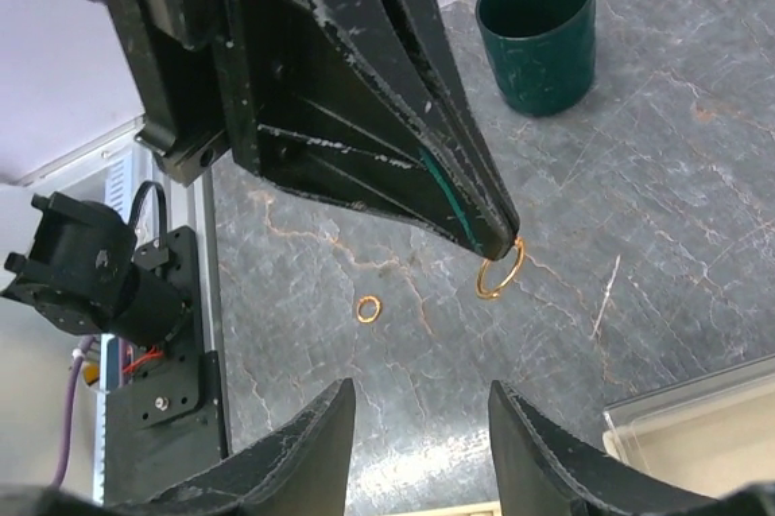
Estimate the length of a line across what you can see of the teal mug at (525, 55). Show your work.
Real size ≈ 8.5 cm
Edge pixels: (488, 55), (595, 55)
Apparent size = 595 − 488 = 107 px
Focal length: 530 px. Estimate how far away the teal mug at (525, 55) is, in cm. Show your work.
Depth = focal length × real size ÷ apparent size = 530 × 8.5 ÷ 107 = 42.1 cm
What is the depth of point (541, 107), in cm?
44.1
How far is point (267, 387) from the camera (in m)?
0.433
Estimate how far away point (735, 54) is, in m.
0.414
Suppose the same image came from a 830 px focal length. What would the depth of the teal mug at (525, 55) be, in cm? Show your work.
Depth = focal length × real size ÷ apparent size = 830 × 8.5 ÷ 107 = 65.9 cm
